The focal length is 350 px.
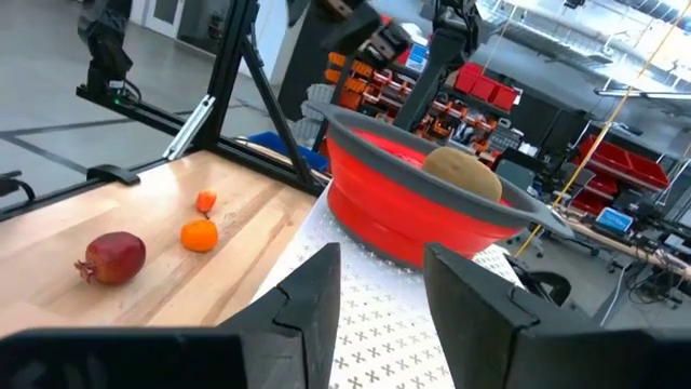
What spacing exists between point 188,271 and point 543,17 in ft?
16.71

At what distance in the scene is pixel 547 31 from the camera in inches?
165.64

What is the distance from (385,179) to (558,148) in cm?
477.2

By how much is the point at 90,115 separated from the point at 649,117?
19.390 ft

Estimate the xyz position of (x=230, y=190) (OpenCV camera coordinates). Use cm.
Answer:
(-19.4, -1.2, 58.2)

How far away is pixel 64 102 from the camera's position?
2.68 meters

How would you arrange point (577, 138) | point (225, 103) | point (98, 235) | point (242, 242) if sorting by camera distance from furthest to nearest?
point (577, 138) > point (225, 103) > point (242, 242) > point (98, 235)

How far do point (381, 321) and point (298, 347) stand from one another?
15.4 centimetres

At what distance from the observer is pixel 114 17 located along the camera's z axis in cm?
64.1

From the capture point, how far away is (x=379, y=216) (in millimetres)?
244

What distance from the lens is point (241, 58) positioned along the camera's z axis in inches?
26.02

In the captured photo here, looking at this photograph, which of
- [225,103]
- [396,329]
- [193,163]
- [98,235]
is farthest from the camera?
[225,103]

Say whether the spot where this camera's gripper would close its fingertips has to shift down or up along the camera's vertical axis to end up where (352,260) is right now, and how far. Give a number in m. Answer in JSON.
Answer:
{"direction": "down", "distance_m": 0.026}

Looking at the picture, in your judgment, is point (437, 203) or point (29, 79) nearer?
point (437, 203)

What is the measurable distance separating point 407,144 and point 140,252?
0.29 meters

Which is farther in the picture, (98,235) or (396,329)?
(98,235)

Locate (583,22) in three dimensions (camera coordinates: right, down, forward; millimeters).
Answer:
(2776, -2068, 4097)

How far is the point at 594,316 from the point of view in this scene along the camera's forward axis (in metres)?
2.62

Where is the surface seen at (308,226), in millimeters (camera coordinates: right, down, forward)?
(-30, 22, 271)

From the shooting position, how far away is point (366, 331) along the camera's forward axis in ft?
0.61

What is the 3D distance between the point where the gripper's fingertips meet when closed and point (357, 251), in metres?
0.16

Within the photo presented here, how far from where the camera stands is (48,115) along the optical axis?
2.38 metres

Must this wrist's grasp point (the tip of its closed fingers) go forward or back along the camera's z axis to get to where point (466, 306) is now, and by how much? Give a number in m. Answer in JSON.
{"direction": "back", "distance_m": 0.033}

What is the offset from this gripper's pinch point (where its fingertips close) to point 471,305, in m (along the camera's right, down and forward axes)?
(0.016, 0.004, -0.035)

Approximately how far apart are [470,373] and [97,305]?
1.076 ft

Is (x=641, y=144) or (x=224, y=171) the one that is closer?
(x=224, y=171)

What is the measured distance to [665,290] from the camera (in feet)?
8.43
